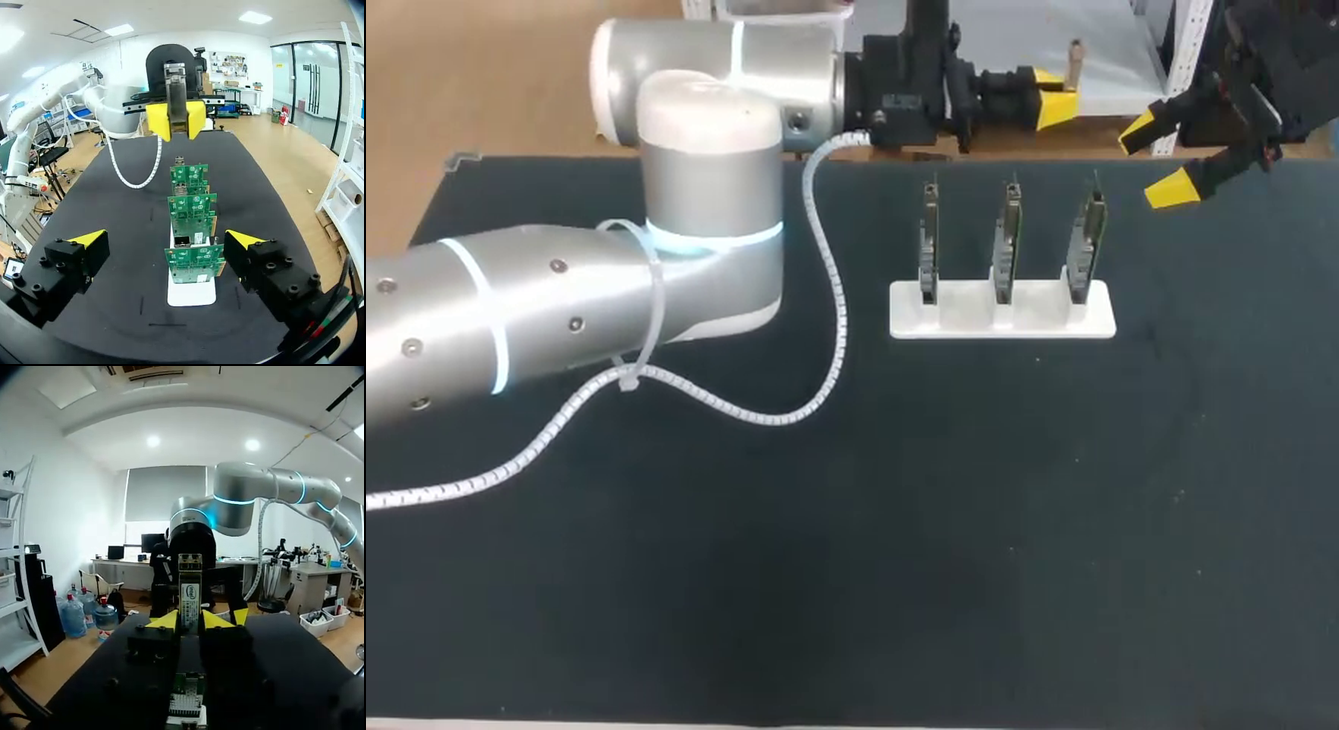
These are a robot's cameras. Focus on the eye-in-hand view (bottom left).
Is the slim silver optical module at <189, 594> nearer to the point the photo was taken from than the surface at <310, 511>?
Yes
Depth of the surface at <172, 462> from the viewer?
275.8 centimeters
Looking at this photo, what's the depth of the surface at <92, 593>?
178.9 centimeters
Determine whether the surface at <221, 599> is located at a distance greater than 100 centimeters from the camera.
Yes
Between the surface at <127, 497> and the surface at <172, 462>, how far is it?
113.9 centimeters
